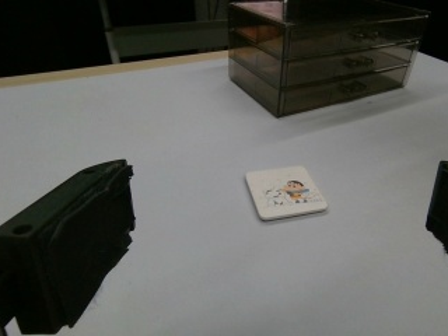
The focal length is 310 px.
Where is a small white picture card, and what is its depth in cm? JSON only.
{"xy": [286, 193], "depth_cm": 25.3}
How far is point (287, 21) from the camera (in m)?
0.311
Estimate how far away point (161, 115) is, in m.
0.355
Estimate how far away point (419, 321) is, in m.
0.180
